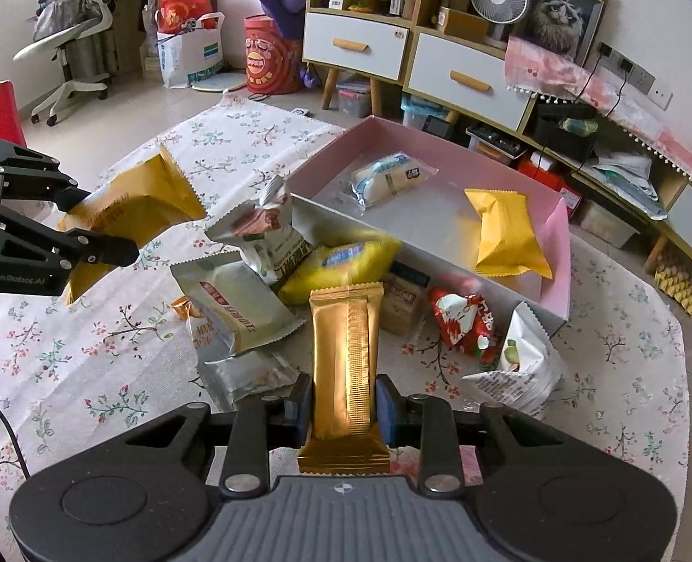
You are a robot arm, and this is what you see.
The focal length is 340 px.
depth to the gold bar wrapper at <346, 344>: 15 cm.
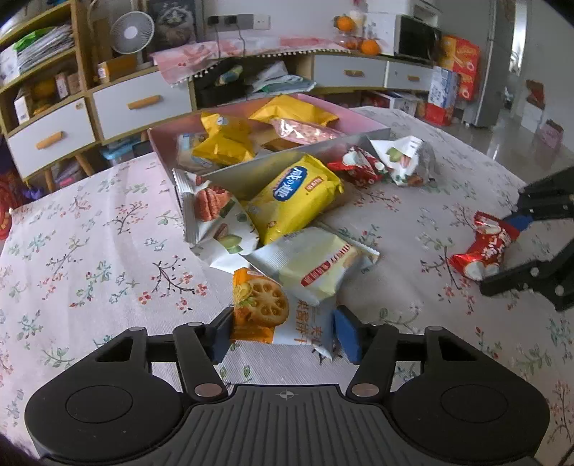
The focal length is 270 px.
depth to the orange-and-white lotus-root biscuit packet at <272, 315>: 13 cm.
